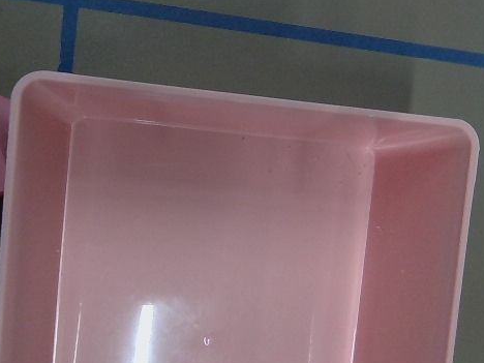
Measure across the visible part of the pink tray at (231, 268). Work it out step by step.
Physical size ≈ 24.9 cm
Opposite edges: (1, 256), (459, 292)
Apparent size = sqrt((459 - 1)^2 + (292 - 256)^2) = 459 px
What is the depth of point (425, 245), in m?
0.299
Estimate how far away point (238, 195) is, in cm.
35.0
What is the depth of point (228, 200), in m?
0.349
